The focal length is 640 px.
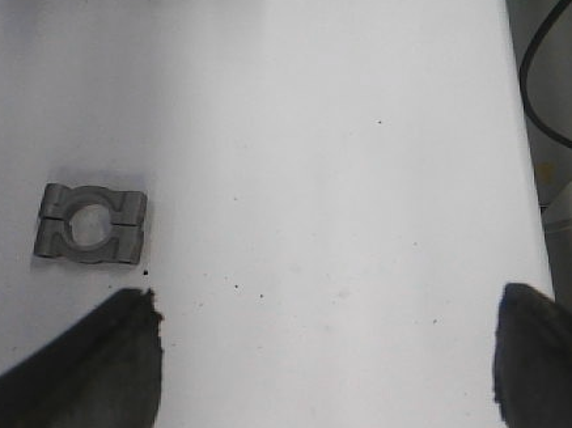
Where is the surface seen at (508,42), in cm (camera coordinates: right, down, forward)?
(13.2, -10.2, 37.3)

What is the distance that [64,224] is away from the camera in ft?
1.12

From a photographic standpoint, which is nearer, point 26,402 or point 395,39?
point 26,402

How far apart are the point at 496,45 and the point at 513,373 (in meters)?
0.30

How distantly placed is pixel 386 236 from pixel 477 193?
0.183 ft

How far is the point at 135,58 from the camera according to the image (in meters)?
0.38

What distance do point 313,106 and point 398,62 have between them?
0.06 metres

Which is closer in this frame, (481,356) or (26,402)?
(26,402)

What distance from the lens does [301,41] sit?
14.92 inches

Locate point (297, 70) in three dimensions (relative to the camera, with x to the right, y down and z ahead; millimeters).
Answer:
(7, -85, 374)

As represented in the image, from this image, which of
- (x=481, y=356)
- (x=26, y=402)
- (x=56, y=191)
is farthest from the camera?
(x=56, y=191)

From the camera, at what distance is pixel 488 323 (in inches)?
12.93

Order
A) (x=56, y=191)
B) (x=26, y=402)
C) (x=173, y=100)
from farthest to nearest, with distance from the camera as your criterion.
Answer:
(x=173, y=100) → (x=56, y=191) → (x=26, y=402)

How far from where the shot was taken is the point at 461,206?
34.6cm

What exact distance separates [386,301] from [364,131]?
0.10 m

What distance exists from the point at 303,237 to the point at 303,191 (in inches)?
1.02

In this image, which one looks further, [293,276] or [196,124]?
[196,124]

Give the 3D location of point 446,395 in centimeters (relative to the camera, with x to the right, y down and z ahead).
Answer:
(8.0, 9.0, 32.0)

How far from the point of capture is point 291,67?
375 millimetres

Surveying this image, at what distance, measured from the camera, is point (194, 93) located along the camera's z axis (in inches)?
14.66

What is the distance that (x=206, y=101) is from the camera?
1.216ft

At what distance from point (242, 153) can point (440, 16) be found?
14.7cm

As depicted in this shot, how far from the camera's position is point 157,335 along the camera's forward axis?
11.2 cm
